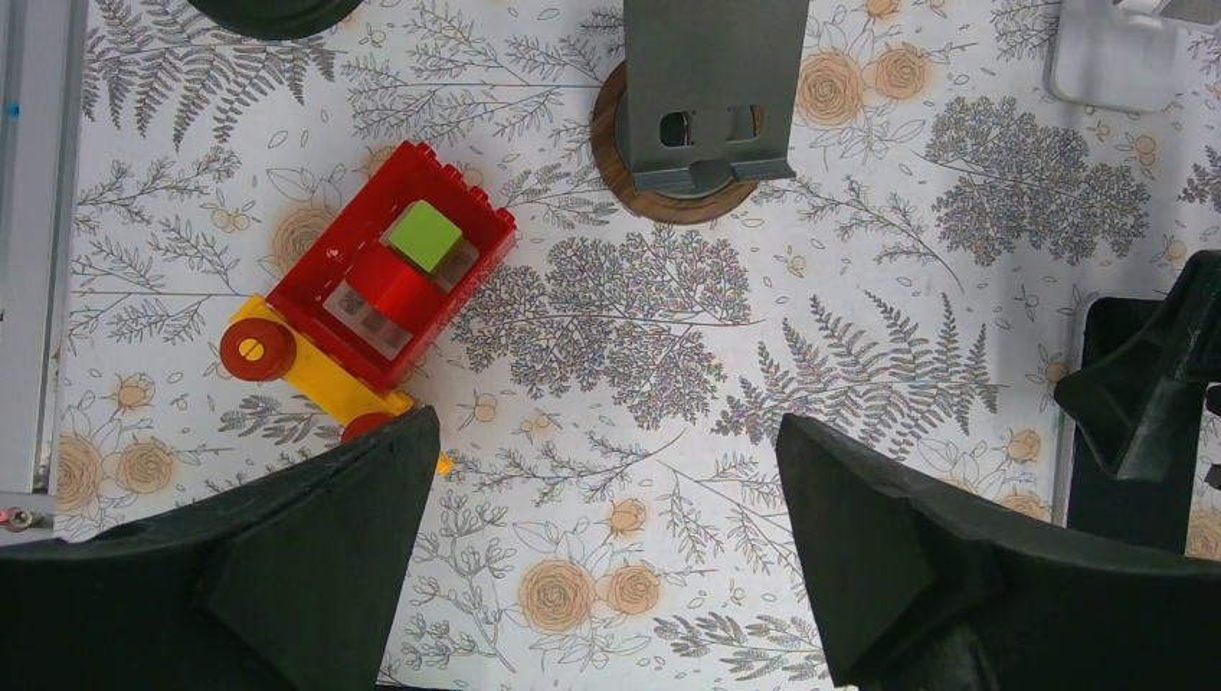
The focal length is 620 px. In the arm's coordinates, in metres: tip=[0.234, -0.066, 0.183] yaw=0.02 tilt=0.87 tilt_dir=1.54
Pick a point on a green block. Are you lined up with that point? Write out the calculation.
Green block: pixel (425, 233)
Spot straight below the gripper: (589, 387)
Offset right in the image ~ -0.077 m
Offset up in the image ~ 0.073 m
Image right, in the arm's axes = (cos(yaw), sin(yaw)) = (cos(0.02), sin(0.02)) = (1.000, 0.020)
Image up, in the arm's axes = (-sin(yaw), cos(yaw)) = (-0.020, 1.000)
Move = offset right * image right + offset up * image up = -0.077 * (1.000, 0.020) + 0.073 * (-0.020, 1.000) = (-0.078, 0.071) m
Target = tip + move = (0.234, -0.066) + (-0.078, 0.071) = (0.156, 0.005) m
Distance to move = sqrt((-0.078)**2 + 0.071**2) = 0.105 m
Lined up (within 0.02 m)? 0.105 >= 0.02, so no
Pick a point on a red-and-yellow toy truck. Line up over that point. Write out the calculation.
Red-and-yellow toy truck: pixel (382, 281)
Spot straight below the gripper: (589, 387)
Offset right in the image ~ -0.098 m
Offset up in the image ~ 0.051 m
Image right, in the arm's axes = (cos(yaw), sin(yaw)) = (cos(0.02), sin(0.02)) = (1.000, 0.020)
Image up, in the arm's axes = (-sin(yaw), cos(yaw)) = (-0.020, 1.000)
Move = offset right * image right + offset up * image up = -0.098 * (1.000, 0.020) + 0.051 * (-0.020, 1.000) = (-0.099, 0.049) m
Target = tip + move = (0.234, -0.066) + (-0.099, 0.049) = (0.135, -0.017) m
Distance to move = sqrt((-0.099)**2 + 0.049**2) = 0.110 m
Already lined up (within 0.02 m)? 0.110 >= 0.02, so no
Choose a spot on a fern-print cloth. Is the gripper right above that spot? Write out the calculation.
Fern-print cloth: pixel (605, 475)
Spot straight below the gripper: (589, 387)
Offset right in the image ~ 0.008 m
Offset up in the image ~ -0.047 m
Image right, in the arm's axes = (cos(yaw), sin(yaw)) = (cos(0.02), sin(0.02)) = (1.000, 0.020)
Image up, in the arm's axes = (-sin(yaw), cos(yaw)) = (-0.020, 1.000)
Move = offset right * image right + offset up * image up = 0.008 * (1.000, 0.020) + (-0.047) * (-0.020, 1.000) = (0.009, -0.047) m
Target = tip + move = (0.234, -0.066) + (0.009, -0.047) = (0.243, -0.113) m
Distance to move = sqrt(0.009**2 + (-0.047)**2) = 0.048 m
Lined up (within 0.02 m)? 0.048 >= 0.02, so no
